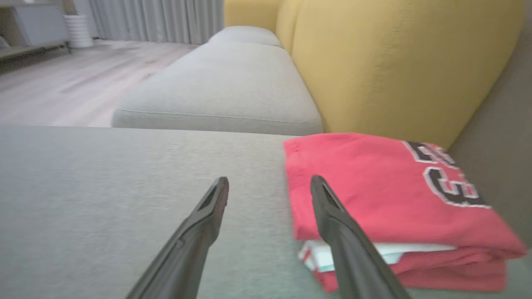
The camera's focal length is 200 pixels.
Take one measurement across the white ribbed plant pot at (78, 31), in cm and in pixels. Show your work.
True size ≈ 34.9 cm
Endpoints: (75, 15), (82, 47)
Size in pixels = √((82 − 75)² + (47 − 15)²) = 33 px
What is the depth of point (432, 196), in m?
0.185
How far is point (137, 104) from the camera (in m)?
0.492
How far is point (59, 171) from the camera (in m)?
0.229
